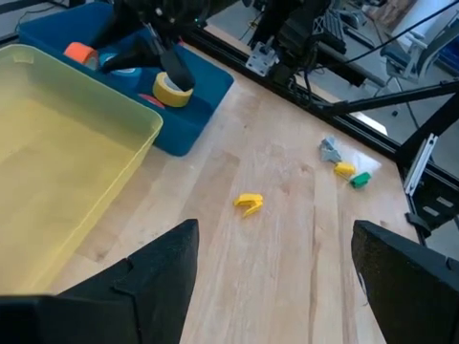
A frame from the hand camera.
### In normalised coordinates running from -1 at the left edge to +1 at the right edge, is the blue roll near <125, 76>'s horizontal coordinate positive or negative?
Negative

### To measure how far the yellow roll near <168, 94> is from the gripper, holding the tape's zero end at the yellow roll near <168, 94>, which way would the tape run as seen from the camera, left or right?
Right

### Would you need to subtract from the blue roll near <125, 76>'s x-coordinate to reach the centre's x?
No

